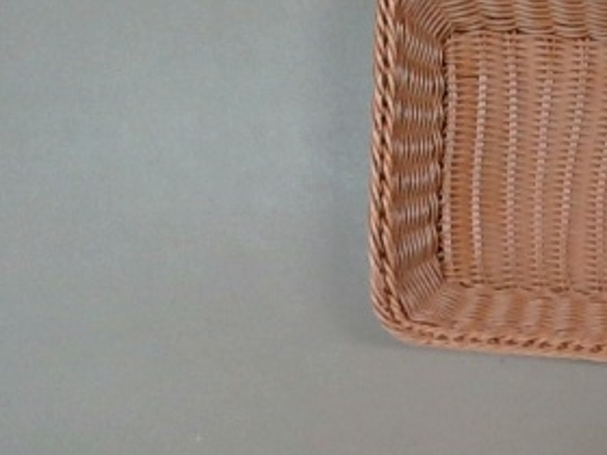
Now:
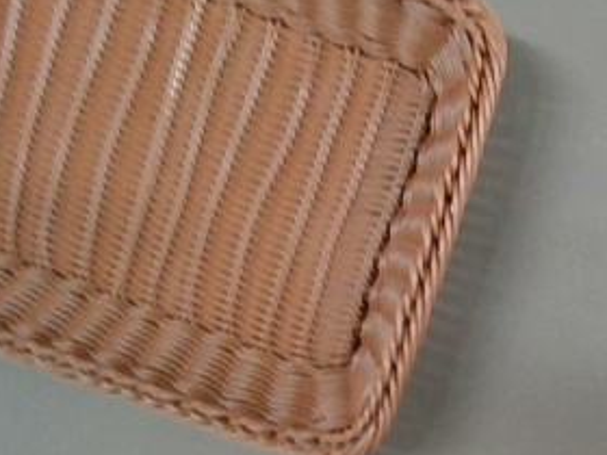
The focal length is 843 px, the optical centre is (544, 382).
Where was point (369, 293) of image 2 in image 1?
out of view
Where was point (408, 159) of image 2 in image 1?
out of view
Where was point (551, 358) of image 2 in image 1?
out of view
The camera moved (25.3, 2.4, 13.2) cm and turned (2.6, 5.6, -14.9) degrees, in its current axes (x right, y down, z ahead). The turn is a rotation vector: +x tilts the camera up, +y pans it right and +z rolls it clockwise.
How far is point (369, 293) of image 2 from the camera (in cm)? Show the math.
Same point in image 1: out of view, so can't triangulate
Estimated depth ≈ 46.7 cm
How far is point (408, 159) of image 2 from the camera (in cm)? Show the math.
Same point in image 1: out of view, so can't triangulate
Estimated depth ≈ 45.8 cm
